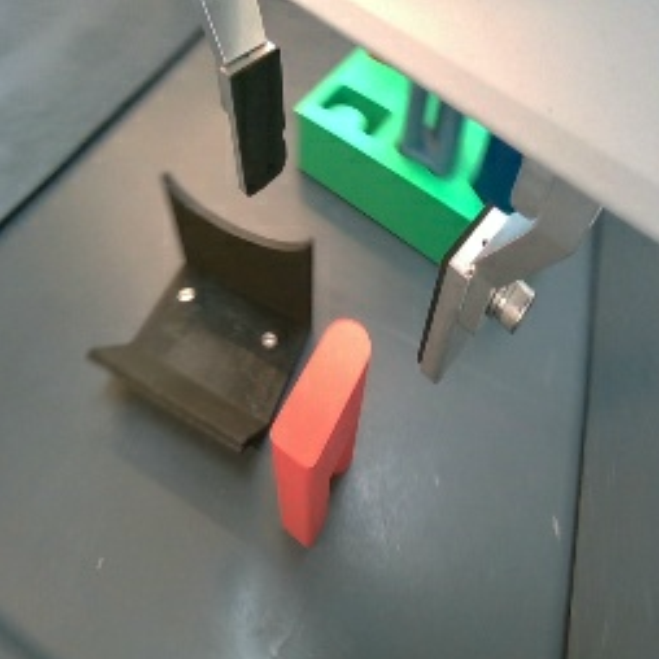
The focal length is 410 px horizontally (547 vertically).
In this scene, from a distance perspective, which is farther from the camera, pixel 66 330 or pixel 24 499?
pixel 66 330

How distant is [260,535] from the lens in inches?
10.08

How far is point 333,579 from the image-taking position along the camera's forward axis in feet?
0.810

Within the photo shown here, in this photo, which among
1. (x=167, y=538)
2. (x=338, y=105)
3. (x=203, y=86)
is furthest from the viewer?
(x=203, y=86)

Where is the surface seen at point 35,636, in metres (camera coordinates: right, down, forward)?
(-0.168, 0.131, 0.226)

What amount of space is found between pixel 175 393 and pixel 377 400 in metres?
0.143

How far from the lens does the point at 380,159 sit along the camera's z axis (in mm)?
348

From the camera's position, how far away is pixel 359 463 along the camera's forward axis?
28.0 centimetres

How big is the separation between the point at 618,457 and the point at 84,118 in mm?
520

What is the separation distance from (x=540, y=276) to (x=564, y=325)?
41mm

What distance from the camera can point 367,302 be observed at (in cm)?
34.2

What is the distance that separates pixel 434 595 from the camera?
0.807 feet

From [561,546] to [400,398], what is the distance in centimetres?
12.5

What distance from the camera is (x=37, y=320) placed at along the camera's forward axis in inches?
12.55

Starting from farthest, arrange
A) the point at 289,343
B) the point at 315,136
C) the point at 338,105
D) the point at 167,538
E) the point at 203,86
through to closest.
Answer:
the point at 203,86 → the point at 338,105 → the point at 315,136 → the point at 289,343 → the point at 167,538

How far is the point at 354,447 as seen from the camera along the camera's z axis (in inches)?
10.78

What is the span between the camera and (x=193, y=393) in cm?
27.5

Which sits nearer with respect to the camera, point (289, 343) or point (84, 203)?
point (289, 343)

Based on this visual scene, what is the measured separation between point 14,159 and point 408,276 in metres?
0.371

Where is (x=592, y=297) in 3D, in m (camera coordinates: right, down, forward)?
(0.230, -0.021, 0.355)

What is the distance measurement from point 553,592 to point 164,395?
0.259 m

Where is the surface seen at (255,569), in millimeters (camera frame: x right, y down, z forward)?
(-45, 111, 247)

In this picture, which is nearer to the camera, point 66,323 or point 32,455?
point 32,455
